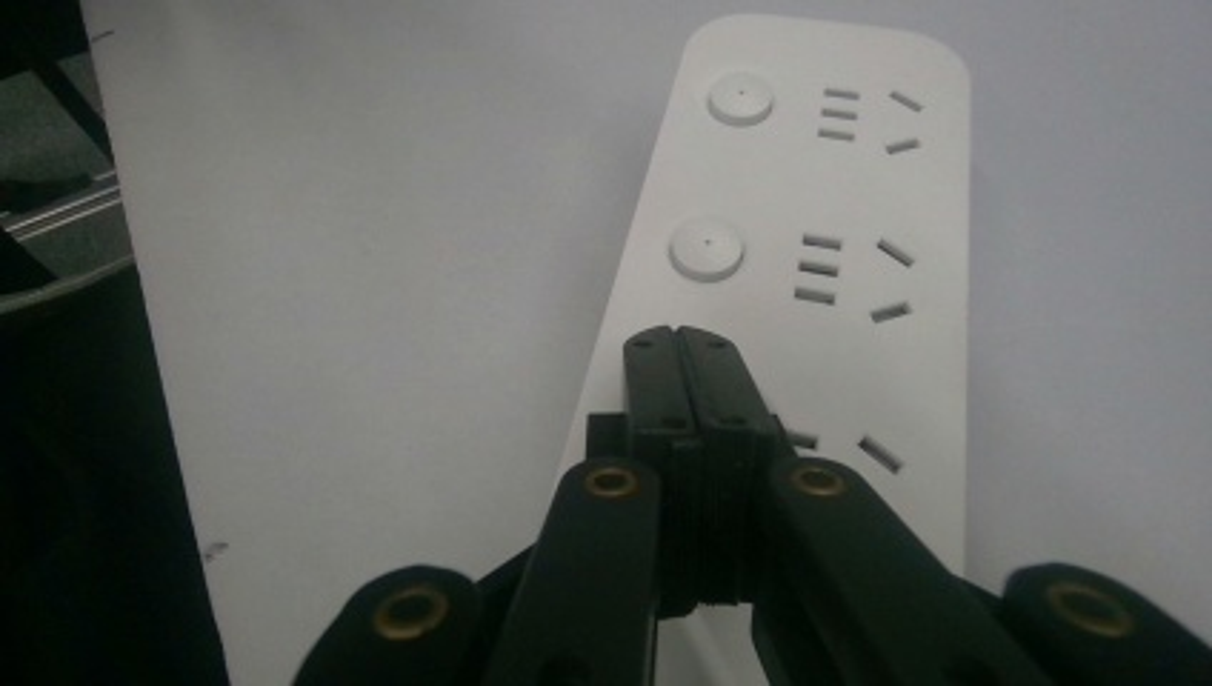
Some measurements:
Q1. Output the position of the power strip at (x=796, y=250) relative to the camera: x, y, z in centimetres, axes x right, y down, z forward.
A1. (3.8, -1.9, 12.5)

Q2. Provide the 3D position vector of the round button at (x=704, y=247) in the camera's frame, axes x right, y down, z forward, in centimetres.
A2. (2.0, -1.9, 12.4)

